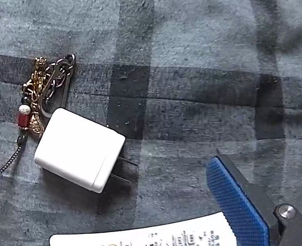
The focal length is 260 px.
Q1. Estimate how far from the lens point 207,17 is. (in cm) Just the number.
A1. 19.1

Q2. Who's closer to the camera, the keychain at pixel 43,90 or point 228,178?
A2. point 228,178

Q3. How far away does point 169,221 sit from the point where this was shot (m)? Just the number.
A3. 0.178

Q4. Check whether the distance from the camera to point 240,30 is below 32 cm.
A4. Yep.

